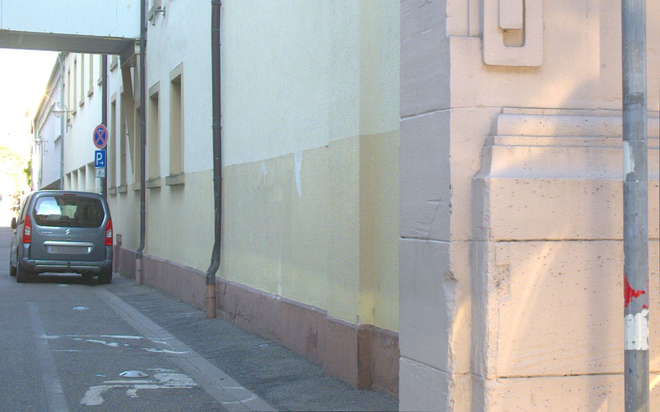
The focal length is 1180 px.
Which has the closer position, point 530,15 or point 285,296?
point 530,15

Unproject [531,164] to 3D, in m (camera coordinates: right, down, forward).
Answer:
(0.53, -0.10, 3.05)

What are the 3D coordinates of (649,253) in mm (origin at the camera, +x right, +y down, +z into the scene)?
(837, 133, 3067)

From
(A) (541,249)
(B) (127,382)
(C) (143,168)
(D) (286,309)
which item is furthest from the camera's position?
(C) (143,168)

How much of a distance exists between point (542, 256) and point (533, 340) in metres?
0.21

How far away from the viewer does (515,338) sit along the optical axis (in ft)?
9.77

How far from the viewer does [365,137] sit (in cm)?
808

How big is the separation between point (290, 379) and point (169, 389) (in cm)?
98

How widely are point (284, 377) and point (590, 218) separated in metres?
6.34

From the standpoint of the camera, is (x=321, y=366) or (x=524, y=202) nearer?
(x=524, y=202)

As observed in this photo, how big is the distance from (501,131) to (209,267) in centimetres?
1252

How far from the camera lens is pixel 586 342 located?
3.01 m

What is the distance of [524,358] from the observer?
118 inches

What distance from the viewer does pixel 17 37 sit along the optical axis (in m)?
21.6

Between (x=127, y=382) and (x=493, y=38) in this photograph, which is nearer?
(x=493, y=38)

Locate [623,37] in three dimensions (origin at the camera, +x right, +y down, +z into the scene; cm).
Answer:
(79, -44, 315)

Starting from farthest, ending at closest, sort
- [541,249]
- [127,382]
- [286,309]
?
[286,309]
[127,382]
[541,249]

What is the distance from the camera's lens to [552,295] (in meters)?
3.01

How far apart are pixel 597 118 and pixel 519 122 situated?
22cm

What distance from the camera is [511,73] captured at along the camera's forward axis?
307cm

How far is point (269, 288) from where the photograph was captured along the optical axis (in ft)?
38.4

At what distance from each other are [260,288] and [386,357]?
450cm

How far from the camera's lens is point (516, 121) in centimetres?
307
